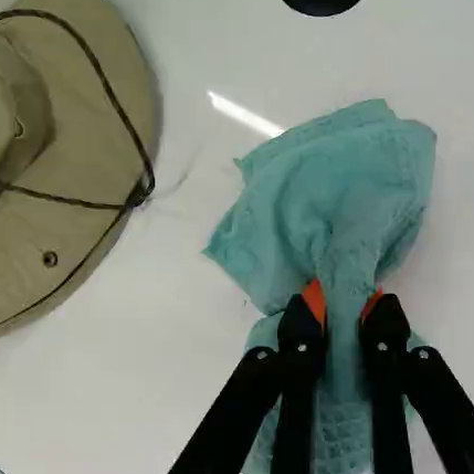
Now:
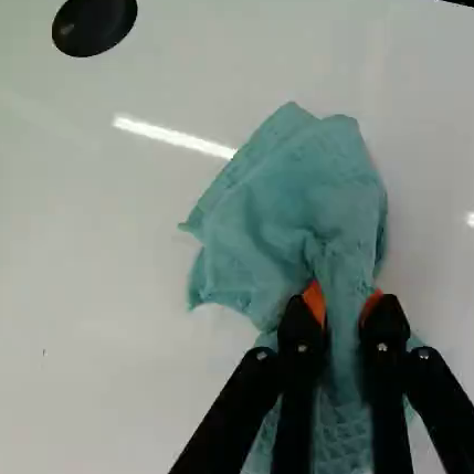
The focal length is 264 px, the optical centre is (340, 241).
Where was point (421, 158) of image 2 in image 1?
out of view
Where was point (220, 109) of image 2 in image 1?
[447, 99]
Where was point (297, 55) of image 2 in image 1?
out of view
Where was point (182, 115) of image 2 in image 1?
[410, 96]
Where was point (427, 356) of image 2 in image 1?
on the gripper
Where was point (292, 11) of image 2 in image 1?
out of view
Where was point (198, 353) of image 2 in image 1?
hidden
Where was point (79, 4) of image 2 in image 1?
out of view
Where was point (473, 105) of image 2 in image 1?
out of view
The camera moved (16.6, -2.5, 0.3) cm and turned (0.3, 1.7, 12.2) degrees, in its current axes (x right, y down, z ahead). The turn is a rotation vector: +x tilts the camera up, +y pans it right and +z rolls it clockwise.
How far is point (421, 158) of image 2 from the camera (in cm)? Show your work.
Same point in image 1: out of view, so can't triangulate
Depth ≈ 22.3 cm
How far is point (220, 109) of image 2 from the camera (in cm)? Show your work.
Same point in image 1: (447, 99)
Lens distortion: small
Corrected for the turn = (447, 99) rotated by (-0.3, -1.7, -12.2) degrees = (406, 84)
Disparity in x = 406 - 220 = 186 px
Pixels from centre = 406 - 340 = 66 px
Depth = (focal length × move right - pixels from centre × move ahead) / disparity = (264 × 16.6 - 66 × 0.3) / 186 = (4382.4 - 19.8) / 186 = 4362.6 / 186 = 23.5 cm
